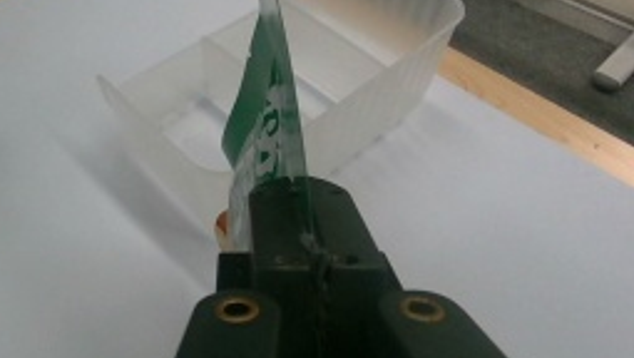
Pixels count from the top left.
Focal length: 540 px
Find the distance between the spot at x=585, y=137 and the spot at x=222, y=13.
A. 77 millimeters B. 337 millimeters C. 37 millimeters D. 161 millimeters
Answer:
B. 337 millimeters
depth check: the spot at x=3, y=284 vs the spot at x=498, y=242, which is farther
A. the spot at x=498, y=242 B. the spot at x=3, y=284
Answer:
A. the spot at x=498, y=242
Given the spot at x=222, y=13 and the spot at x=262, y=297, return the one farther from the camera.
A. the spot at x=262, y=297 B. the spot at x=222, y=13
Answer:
B. the spot at x=222, y=13
